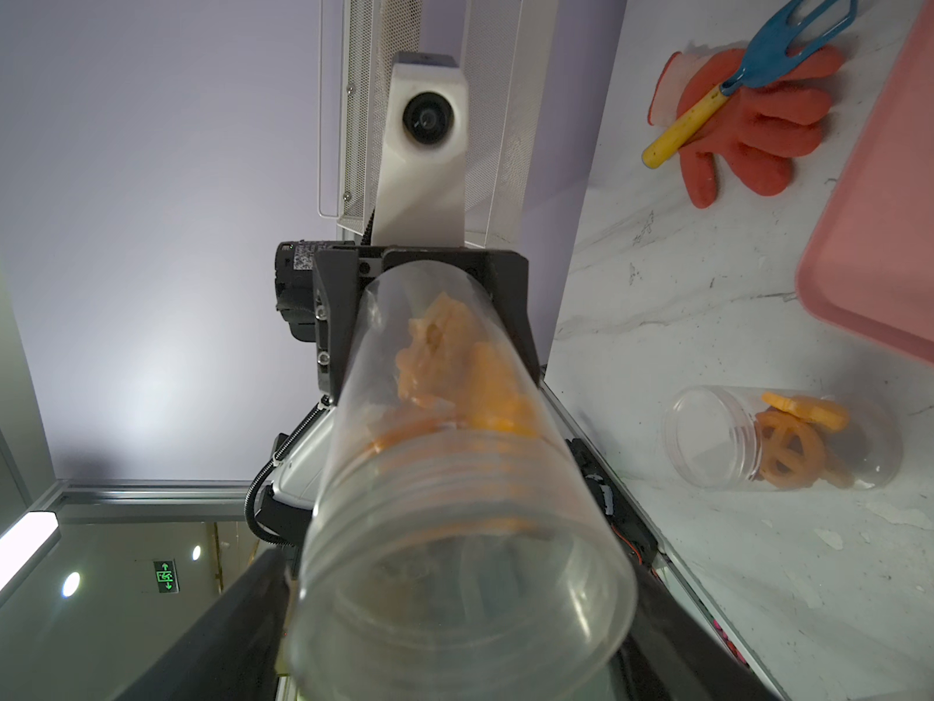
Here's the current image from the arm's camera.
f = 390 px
1. Quick sanity check: is the orange glove closer than 60cm to the end effector tips?
Yep.
